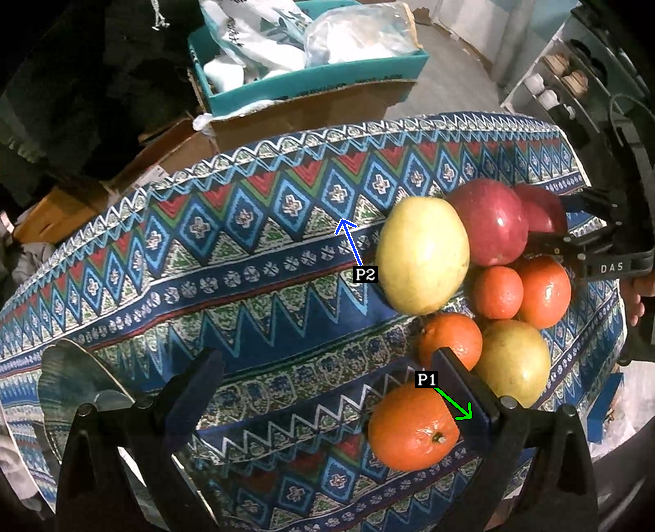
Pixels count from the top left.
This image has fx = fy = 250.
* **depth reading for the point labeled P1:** 6.8cm.
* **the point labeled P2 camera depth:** 18.6cm.
